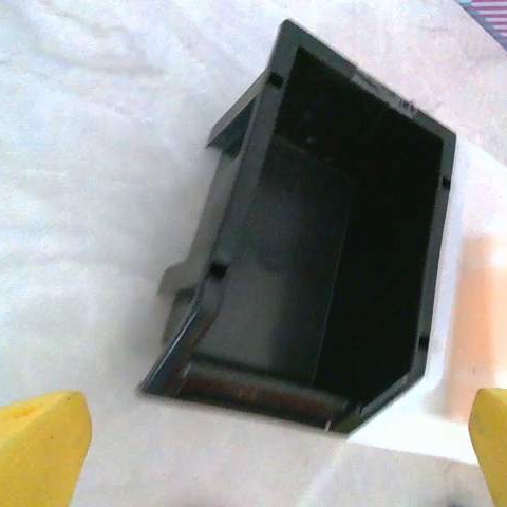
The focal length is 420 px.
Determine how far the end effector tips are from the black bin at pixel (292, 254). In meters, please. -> 0.175
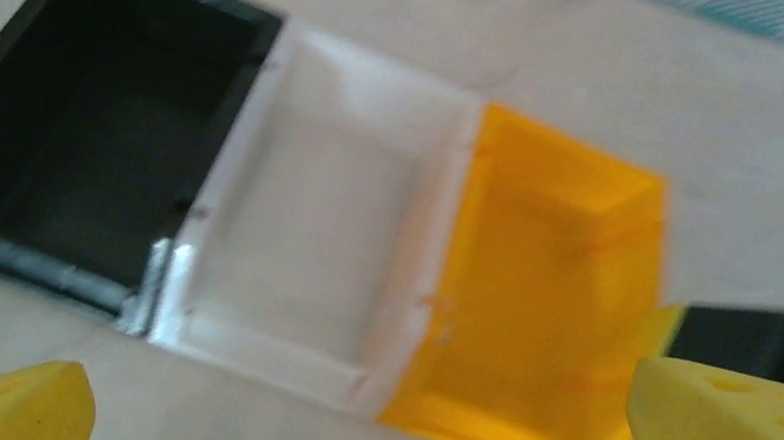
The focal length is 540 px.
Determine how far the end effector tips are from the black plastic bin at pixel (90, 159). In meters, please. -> 0.284
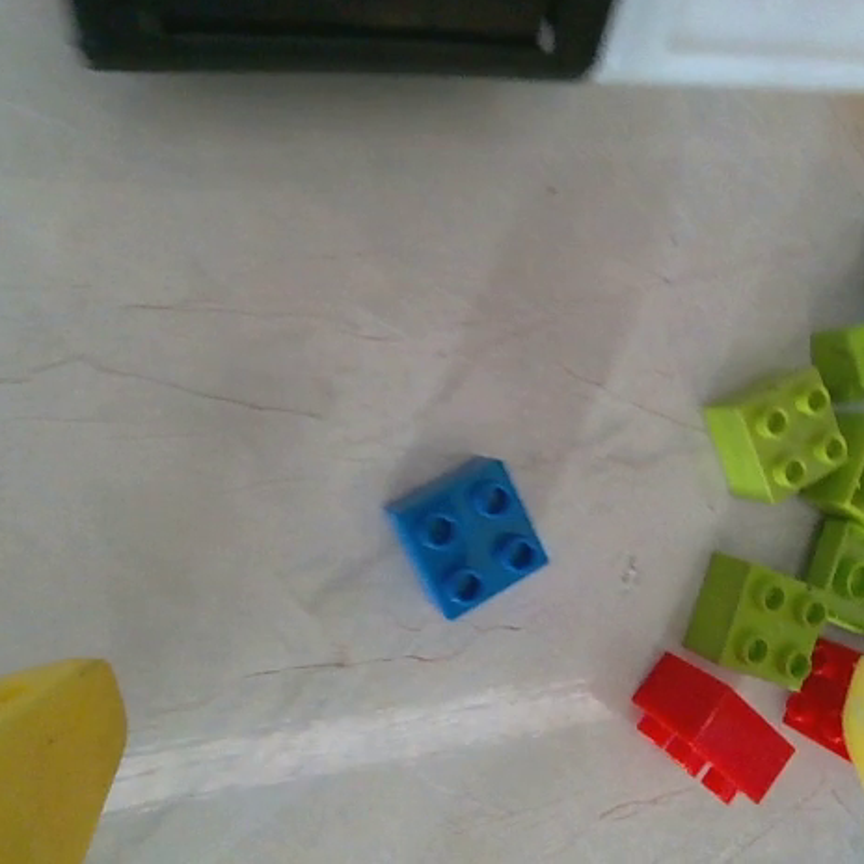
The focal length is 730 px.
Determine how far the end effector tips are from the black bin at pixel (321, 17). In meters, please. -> 0.145
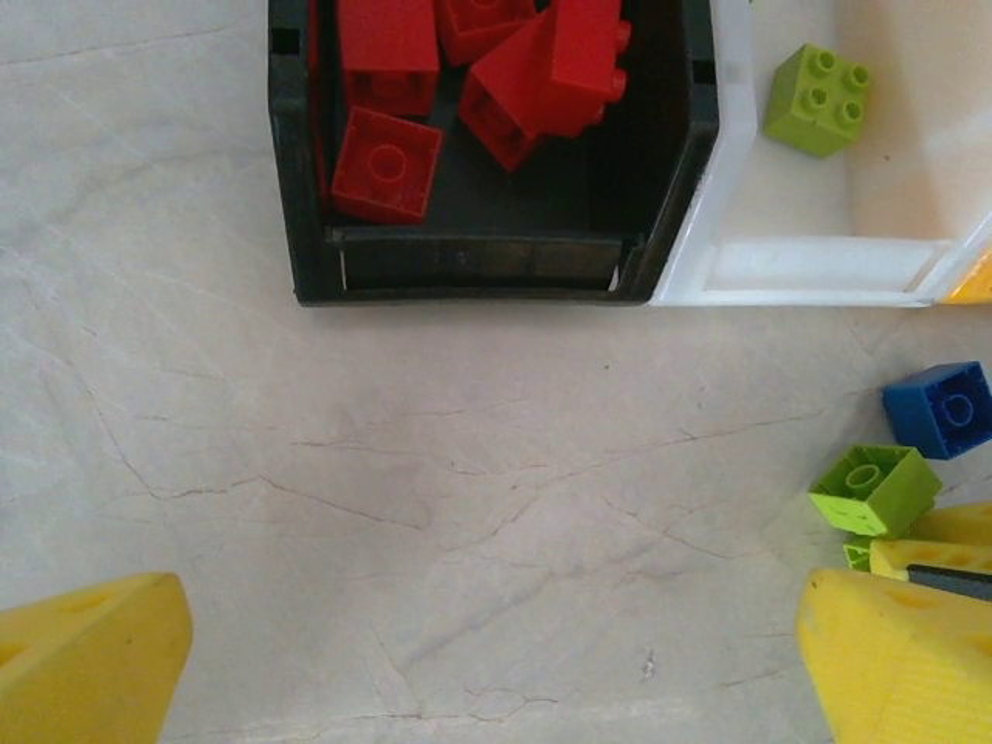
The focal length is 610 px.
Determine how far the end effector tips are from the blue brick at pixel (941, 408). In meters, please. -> 0.237
